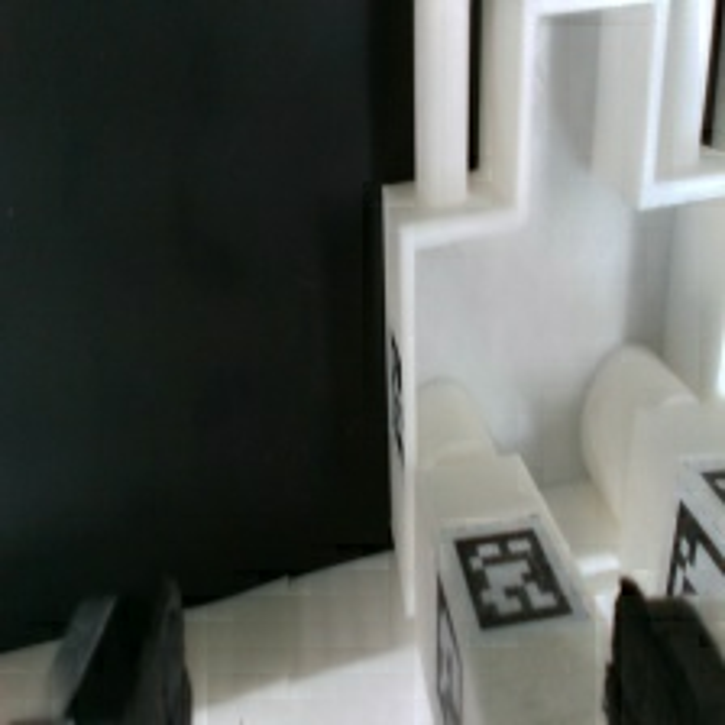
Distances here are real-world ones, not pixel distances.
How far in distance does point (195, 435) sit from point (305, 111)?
7.1cm

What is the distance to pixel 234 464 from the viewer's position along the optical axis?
0.576 ft

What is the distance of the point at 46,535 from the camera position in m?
0.173

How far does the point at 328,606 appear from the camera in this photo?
178mm

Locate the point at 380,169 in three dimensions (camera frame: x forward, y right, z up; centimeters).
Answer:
(16.0, 0.4, 3.3)

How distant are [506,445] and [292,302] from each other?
0.083m

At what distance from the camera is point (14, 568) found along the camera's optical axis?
0.571 ft

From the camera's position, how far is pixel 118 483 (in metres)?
0.172

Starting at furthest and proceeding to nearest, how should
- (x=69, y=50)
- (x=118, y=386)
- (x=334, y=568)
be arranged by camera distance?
(x=334, y=568), (x=118, y=386), (x=69, y=50)

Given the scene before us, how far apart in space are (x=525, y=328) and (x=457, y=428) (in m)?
0.035

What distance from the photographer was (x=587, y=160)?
0.167 meters

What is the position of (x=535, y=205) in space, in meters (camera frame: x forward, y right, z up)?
(0.169, 0.055, 0.028)

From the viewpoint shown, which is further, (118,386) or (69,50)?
(118,386)

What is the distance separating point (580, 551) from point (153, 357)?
5.77 inches

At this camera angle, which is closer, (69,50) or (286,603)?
(69,50)

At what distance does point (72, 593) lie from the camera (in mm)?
179

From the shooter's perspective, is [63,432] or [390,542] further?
[390,542]

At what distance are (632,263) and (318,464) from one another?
0.380 ft

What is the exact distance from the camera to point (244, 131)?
0.501 ft

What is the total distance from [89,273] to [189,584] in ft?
0.227

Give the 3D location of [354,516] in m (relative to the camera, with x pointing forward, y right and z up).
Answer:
(0.186, -0.005, -0.033)

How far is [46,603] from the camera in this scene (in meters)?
0.178

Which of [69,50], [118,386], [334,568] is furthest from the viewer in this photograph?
[334,568]
